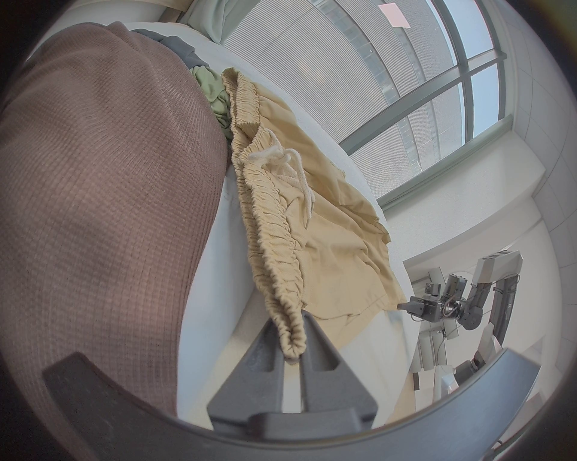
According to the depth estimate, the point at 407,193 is 1.688 m from the camera.
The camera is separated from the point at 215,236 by 0.094 m.
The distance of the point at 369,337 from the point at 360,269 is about 0.110 m.
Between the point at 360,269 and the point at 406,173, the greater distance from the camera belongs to the point at 406,173.
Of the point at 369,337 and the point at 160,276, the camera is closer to the point at 160,276.
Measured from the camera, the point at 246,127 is 0.128 m away.
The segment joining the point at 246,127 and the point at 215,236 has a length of 0.107 m.
